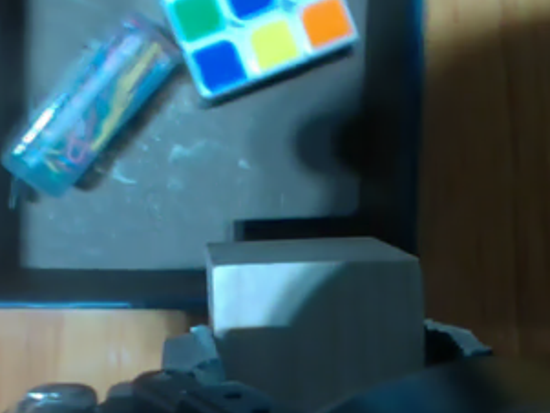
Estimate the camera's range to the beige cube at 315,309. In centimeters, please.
Around 17.6 cm.
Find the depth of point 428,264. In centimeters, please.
Around 34.3 cm.
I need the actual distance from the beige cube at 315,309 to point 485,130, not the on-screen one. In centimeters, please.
Around 19.0 cm.
